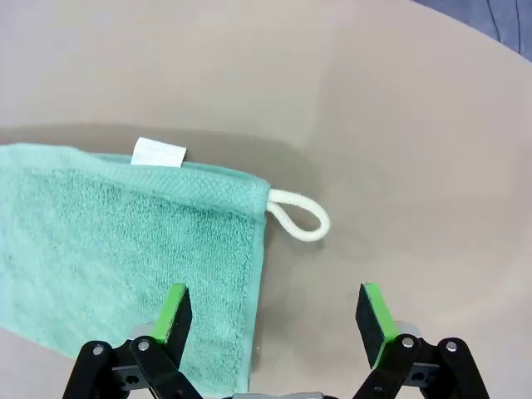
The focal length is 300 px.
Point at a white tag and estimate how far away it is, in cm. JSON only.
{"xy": [159, 152], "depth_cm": 16.3}
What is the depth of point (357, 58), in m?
0.15
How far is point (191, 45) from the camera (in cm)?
14.8
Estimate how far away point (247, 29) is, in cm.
14.6
